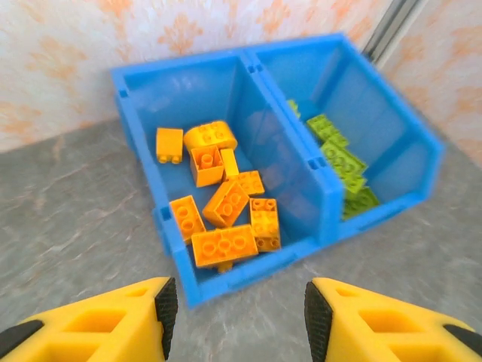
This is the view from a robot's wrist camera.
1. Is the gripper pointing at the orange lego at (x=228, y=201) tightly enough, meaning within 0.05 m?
no
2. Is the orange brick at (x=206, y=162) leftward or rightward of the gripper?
Left for the orange brick at (x=206, y=162).
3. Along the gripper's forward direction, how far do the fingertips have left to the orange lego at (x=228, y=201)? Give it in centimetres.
23 cm or so.
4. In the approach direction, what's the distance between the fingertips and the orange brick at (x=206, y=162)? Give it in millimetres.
About 258 mm, forward only.
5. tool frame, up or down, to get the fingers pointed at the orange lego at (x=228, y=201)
Go down.
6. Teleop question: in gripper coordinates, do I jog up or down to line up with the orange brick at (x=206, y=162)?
Move the gripper down.
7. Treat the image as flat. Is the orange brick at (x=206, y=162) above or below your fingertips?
The orange brick at (x=206, y=162) appears above the fingertips in the image.
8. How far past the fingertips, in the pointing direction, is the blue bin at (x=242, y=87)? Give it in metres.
0.30 m.
